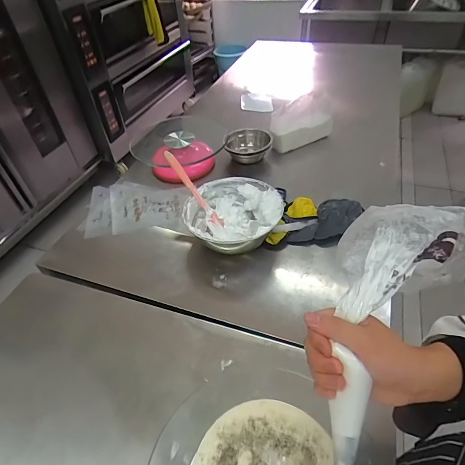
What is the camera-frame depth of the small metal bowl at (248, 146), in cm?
101.2
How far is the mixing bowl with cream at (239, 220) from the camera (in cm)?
76.6
